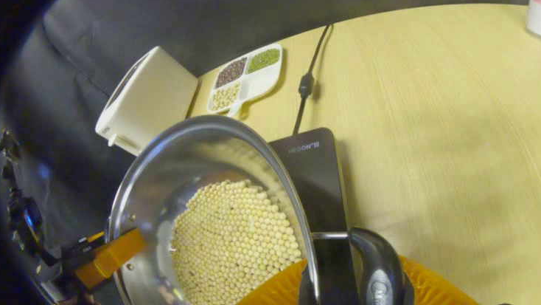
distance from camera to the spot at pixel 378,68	26 centimetres.
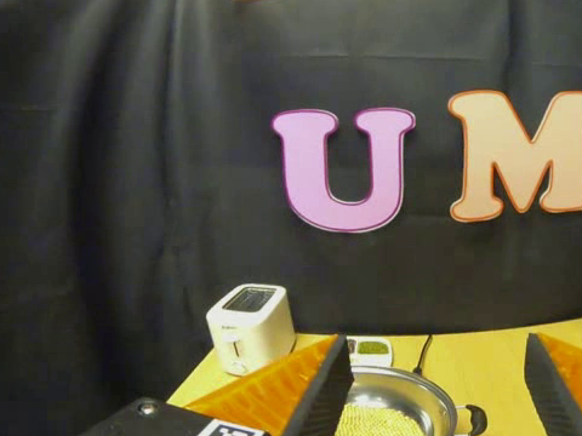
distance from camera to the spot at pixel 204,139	91 centimetres.
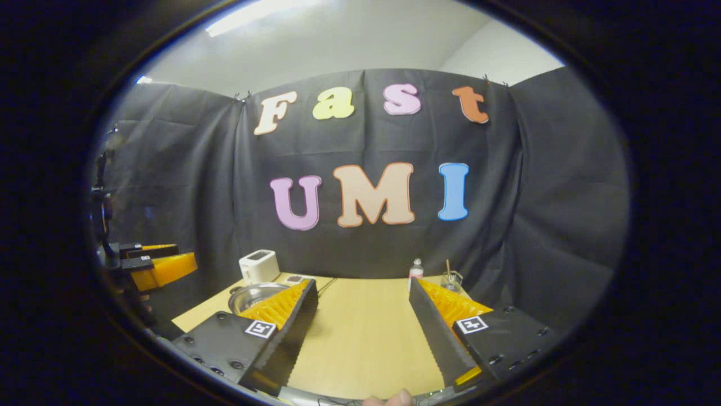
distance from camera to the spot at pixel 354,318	50 centimetres.
